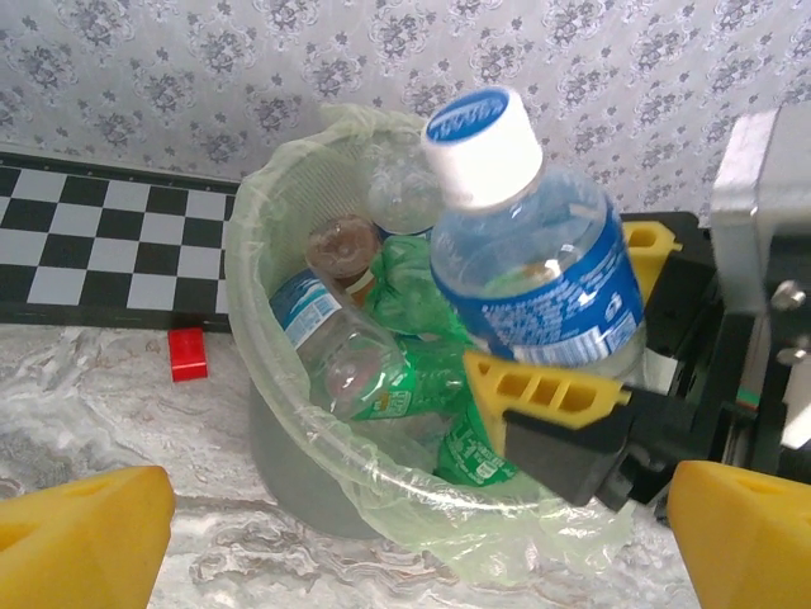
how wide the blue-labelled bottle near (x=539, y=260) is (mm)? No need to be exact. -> Around 61 millimetres, I'd say.
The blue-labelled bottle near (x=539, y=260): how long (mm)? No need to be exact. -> I'd put the blue-labelled bottle near (x=539, y=260) at 90 millimetres.
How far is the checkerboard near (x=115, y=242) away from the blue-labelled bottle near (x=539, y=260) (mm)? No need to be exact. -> Just about 488 millimetres.
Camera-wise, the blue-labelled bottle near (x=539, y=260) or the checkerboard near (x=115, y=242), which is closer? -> The blue-labelled bottle is nearer the lens.
